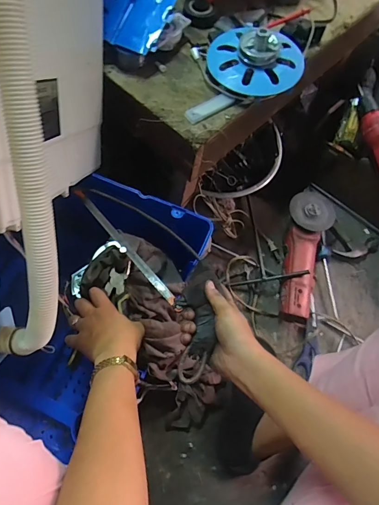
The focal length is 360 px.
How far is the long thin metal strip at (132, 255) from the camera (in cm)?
55.9
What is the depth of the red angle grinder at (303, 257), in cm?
78.0
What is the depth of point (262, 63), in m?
0.541
